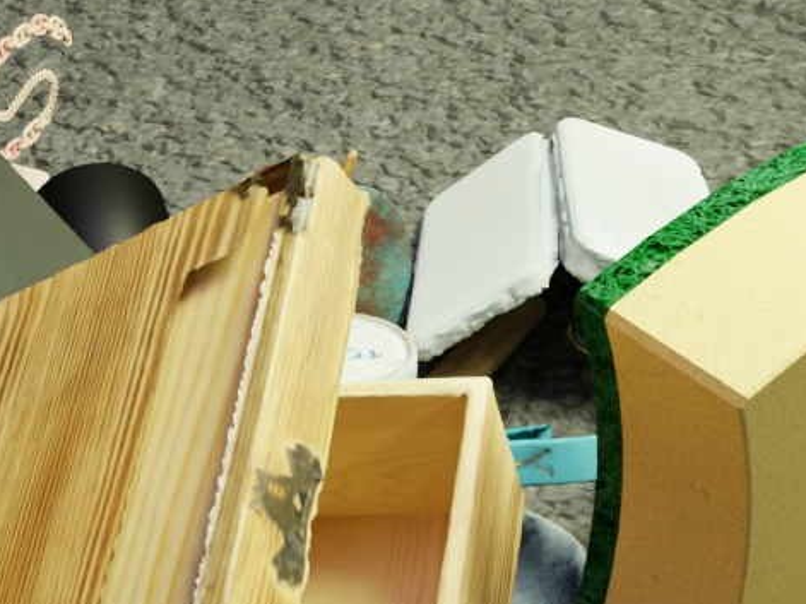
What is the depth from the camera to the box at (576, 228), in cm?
86.6
